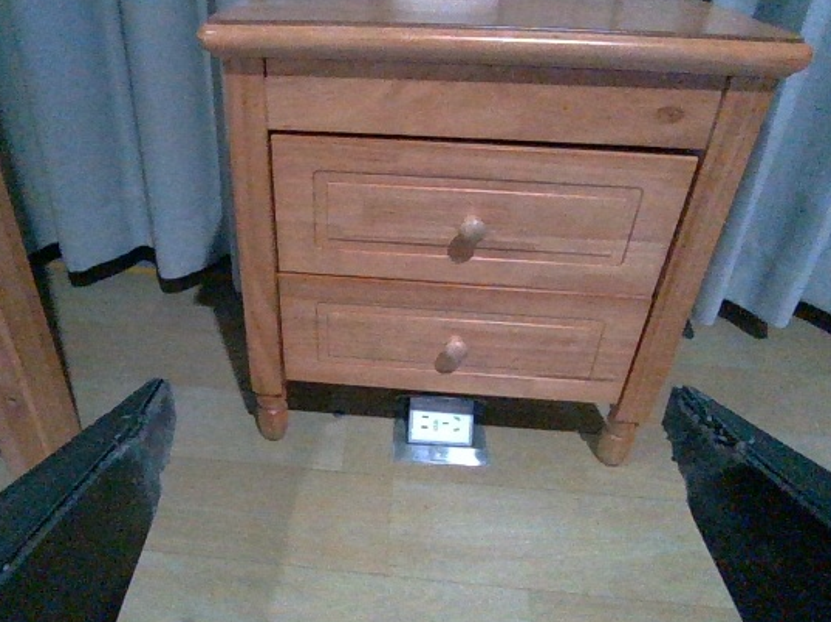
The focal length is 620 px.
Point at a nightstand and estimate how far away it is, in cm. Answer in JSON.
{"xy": [488, 186], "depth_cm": 50.3}
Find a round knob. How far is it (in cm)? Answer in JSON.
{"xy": [474, 229], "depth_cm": 52.4}
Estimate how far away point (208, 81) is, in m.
0.848
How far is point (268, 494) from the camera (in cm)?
69.5
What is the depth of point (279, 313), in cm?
60.3
